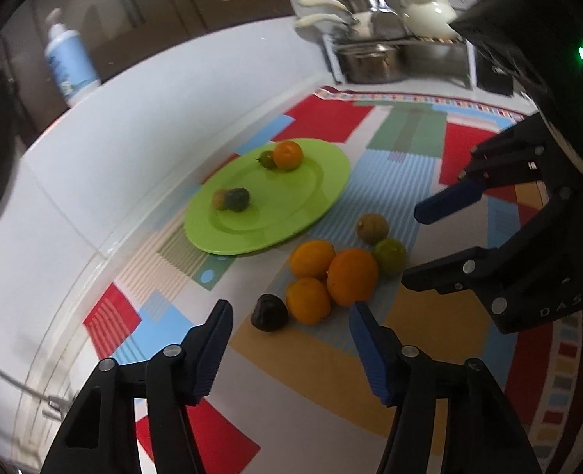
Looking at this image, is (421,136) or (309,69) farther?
(309,69)

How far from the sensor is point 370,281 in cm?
15.2

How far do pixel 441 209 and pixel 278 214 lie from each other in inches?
6.76

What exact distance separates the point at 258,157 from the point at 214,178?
0.076 meters

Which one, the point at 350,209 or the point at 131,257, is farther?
the point at 131,257

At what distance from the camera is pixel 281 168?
311mm

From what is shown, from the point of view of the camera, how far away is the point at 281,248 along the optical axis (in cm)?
23.4

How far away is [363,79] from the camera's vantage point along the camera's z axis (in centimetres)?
53.6

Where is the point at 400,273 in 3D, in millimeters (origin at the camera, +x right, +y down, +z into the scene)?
(86, 28, 175)

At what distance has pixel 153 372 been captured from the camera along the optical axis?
5.9cm

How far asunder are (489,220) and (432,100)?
1.184 feet

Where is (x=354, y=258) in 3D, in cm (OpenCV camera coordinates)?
(4.3, 1.4, 16.0)

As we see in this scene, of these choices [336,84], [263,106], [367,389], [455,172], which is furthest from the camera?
[336,84]

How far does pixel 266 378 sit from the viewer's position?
0.152m

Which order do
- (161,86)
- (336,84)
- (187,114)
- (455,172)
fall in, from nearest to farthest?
(455,172) < (161,86) < (187,114) < (336,84)

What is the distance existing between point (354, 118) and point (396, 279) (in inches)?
13.41

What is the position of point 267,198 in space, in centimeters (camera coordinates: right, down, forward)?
(-3.0, -4.8, 29.3)

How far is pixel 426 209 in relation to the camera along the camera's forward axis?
14.5 centimetres

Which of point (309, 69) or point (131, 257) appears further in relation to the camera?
point (309, 69)

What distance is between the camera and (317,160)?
30.2 centimetres

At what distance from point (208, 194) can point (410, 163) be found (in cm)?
27.9

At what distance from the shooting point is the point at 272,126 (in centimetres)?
44.4

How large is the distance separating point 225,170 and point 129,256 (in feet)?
0.655
